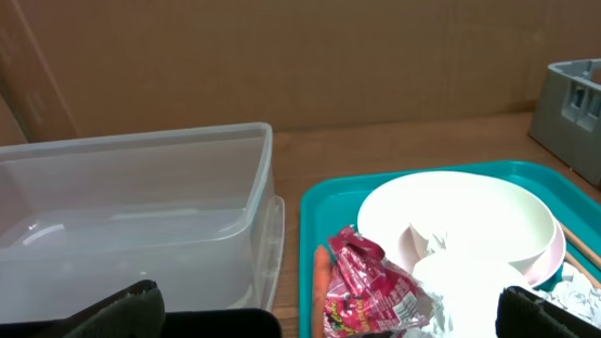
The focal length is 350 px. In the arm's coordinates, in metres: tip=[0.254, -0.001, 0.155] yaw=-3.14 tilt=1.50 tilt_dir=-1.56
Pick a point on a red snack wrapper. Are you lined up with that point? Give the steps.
Red snack wrapper: pixel (365, 297)
Going straight down, the gripper lands: below the image
Gap right in the image ≈ 0.018 m
Gap up in the image ≈ 0.118 m
Image right, in the arm's axes = (cos(yaw), sin(yaw)) = (cos(-3.14), sin(-3.14)) = (-1.000, -0.002)
Image up, in the arm's axes = (-sin(yaw), cos(yaw)) = (0.002, -1.000)
Move = gap right * image right + gap up * image up = 0.018 * (-1.000, -0.002) + 0.118 * (0.002, -1.000) = (-0.018, -0.118) m
Target = tip + move = (0.254, -0.001) + (-0.018, -0.118) = (0.236, -0.119) m
Distance to move = sqrt((-0.018)^2 + (-0.118)^2) = 0.119 m
Lined up (within 0.02 m)? 0.119 >= 0.02, so no
